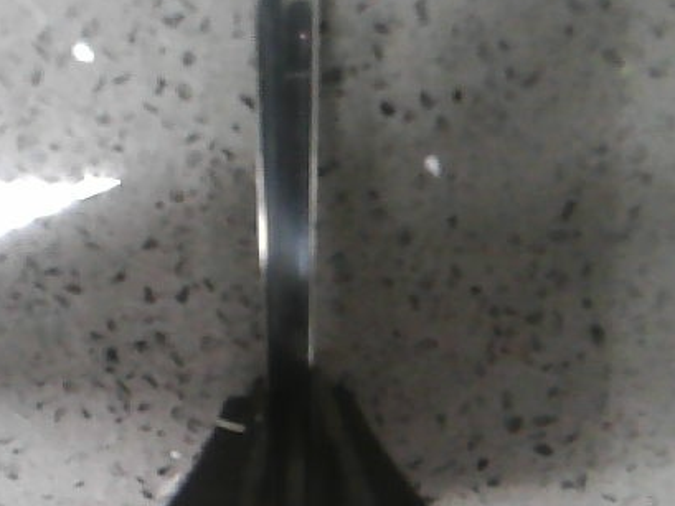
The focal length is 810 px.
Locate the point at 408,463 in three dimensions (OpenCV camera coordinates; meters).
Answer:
(0.011, 0.033, 0.128)

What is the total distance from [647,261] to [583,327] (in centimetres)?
1.3

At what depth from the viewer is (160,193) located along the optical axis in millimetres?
110

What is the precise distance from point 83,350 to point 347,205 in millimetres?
43

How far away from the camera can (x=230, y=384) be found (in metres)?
0.120

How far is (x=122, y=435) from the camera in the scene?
0.395 ft

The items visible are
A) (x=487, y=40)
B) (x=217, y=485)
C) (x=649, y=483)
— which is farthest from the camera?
(x=649, y=483)

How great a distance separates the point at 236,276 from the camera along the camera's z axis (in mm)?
114

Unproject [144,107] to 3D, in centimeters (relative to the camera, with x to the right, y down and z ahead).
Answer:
(-2.5, -1.9, 10.6)

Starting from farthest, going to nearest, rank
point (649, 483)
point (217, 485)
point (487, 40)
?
point (649, 483) → point (487, 40) → point (217, 485)

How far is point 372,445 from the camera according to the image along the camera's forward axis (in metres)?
0.097

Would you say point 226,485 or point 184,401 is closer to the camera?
point 226,485

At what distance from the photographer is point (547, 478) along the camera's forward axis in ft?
0.435

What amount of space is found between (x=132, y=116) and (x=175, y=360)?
0.036m

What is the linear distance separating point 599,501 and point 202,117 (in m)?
0.088

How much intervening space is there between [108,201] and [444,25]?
0.166ft

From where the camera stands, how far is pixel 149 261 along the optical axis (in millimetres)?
112

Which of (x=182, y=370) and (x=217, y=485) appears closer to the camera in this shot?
(x=217, y=485)

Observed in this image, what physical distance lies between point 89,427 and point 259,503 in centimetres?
3.8

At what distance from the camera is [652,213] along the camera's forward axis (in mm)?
120

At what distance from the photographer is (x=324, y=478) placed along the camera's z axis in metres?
0.091

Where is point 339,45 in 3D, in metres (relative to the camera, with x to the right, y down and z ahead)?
(0.000, -0.027, 0.106)

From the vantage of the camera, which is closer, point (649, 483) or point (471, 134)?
point (471, 134)
